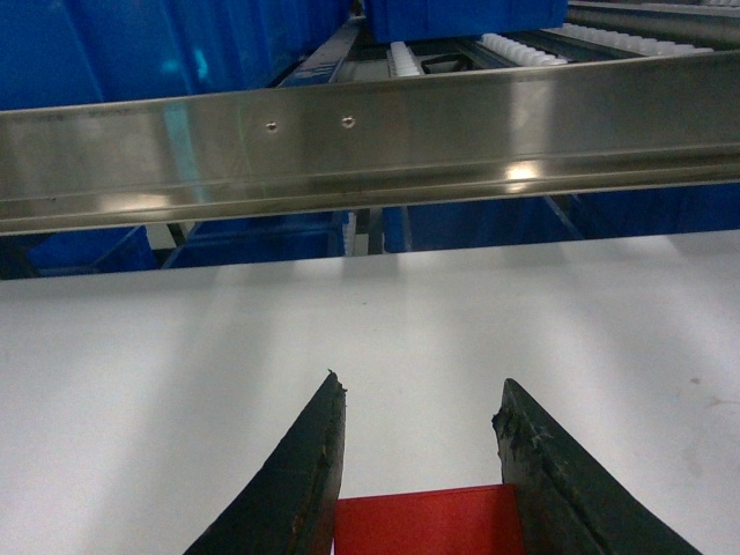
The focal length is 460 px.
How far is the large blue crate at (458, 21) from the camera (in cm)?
77.5
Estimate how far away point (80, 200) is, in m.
0.373
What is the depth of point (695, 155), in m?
0.366
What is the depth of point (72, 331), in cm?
42.5
